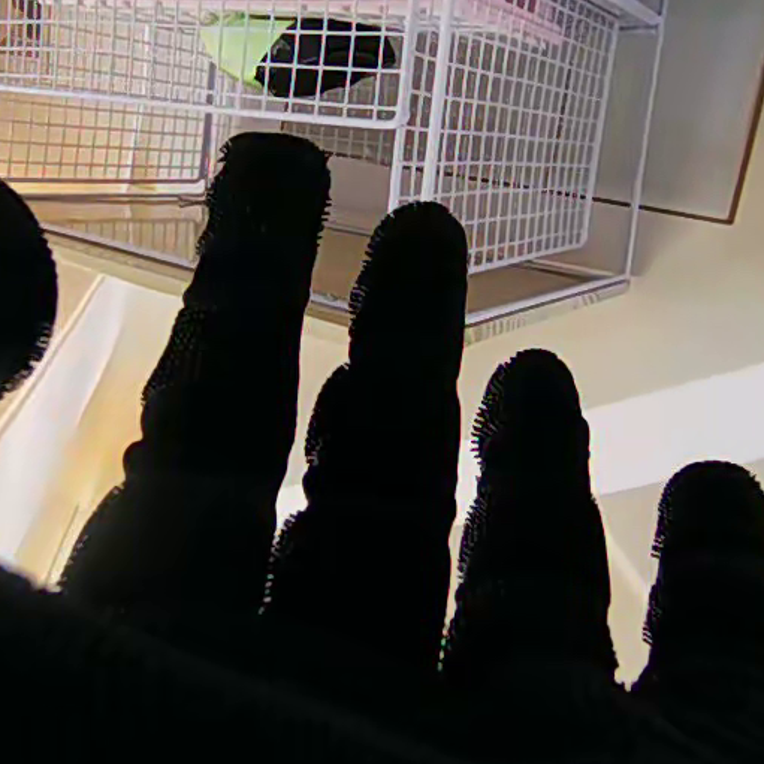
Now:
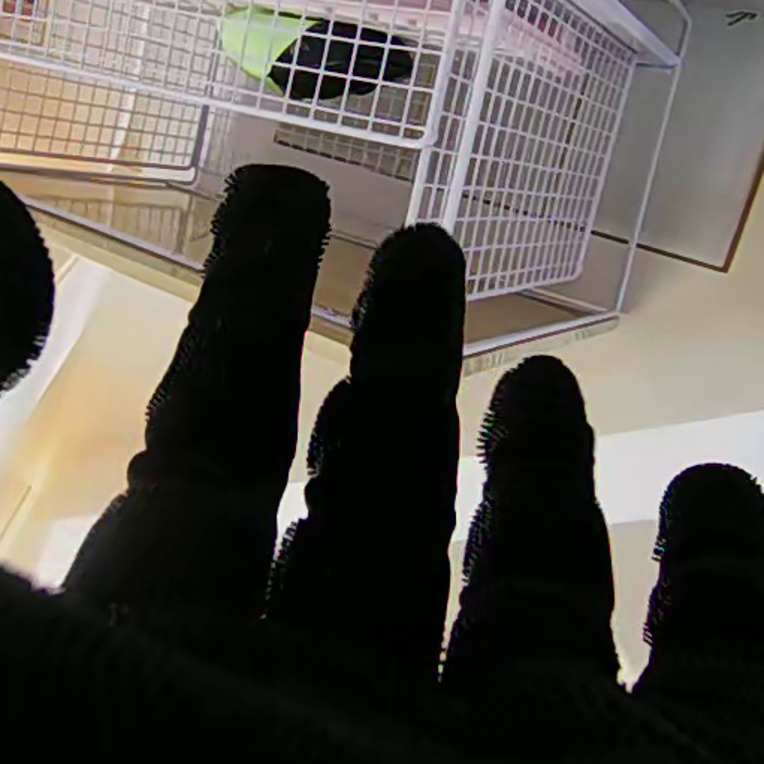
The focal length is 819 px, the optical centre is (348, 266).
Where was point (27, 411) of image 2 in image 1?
[68, 431]
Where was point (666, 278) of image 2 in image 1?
[671, 237]
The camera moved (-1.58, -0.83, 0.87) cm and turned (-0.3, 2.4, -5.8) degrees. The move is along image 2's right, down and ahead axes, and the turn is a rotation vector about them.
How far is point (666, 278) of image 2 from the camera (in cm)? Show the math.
Match in image 1: (671, 237)
Lens distortion: small
Without the rotation = (671, 237) rotated by (0.3, -2.4, 5.8) degrees = (634, 264)
Parallax in x = 634 - 666 = -32 px
Pixels from centre = 634 - 348 = 286 px
Depth = (focal length * move right - pixels from centre * move ahead) / parallax = (819 * (-1.58) - 286 * 0.87) / (-32) = (-1294.02 - 248.82) / (-32) = -1542.84 / (-32) = 48.2 cm
